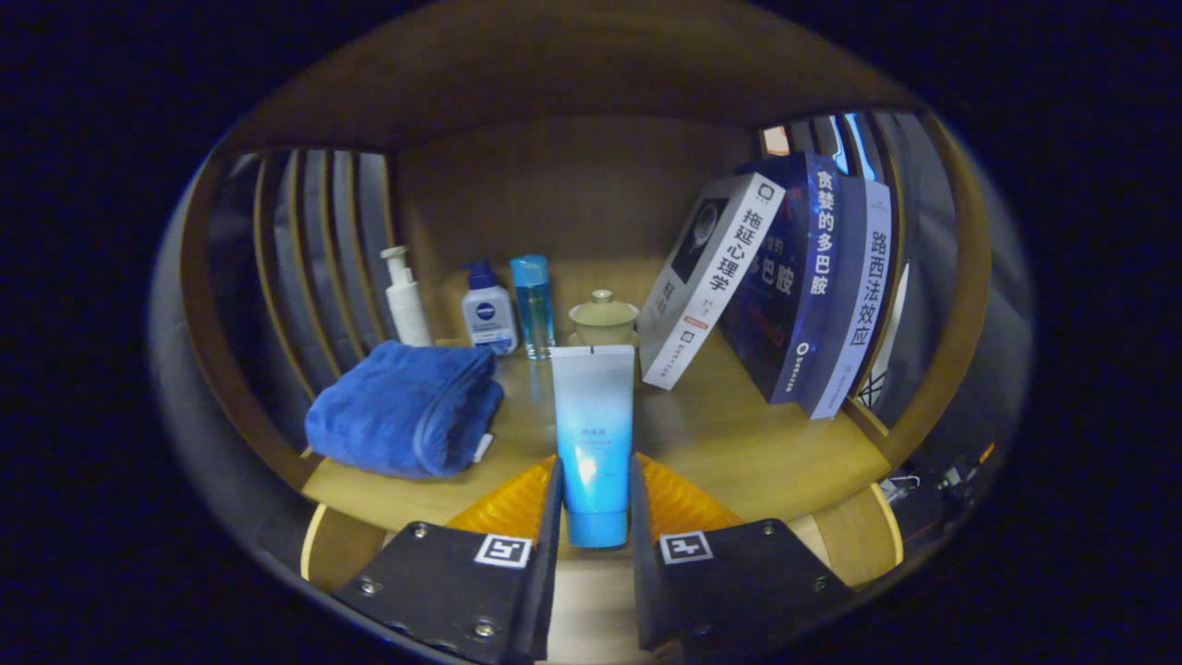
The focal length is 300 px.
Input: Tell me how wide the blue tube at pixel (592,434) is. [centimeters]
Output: 3.4 cm, roughly.
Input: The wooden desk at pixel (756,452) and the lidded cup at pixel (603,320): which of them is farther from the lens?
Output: The lidded cup is the farther one.
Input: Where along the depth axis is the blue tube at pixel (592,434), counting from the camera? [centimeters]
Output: It's roughly 13.5 cm from the lens.
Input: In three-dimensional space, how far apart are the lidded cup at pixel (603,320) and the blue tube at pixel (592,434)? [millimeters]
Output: roughly 211 mm
